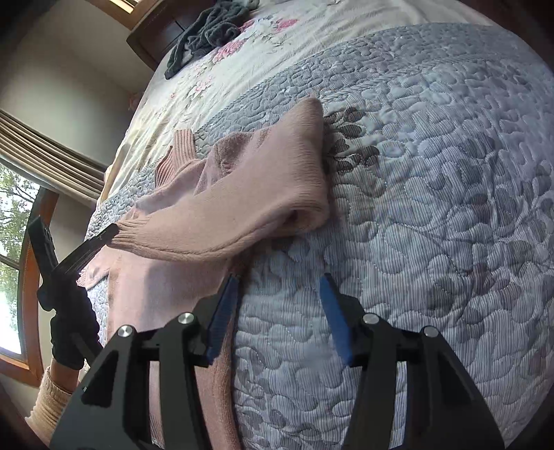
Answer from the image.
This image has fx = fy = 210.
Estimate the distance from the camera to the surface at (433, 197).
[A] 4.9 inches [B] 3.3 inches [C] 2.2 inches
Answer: A
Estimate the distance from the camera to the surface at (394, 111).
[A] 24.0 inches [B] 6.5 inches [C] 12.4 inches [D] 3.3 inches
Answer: B
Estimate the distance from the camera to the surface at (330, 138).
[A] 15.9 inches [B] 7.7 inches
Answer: B
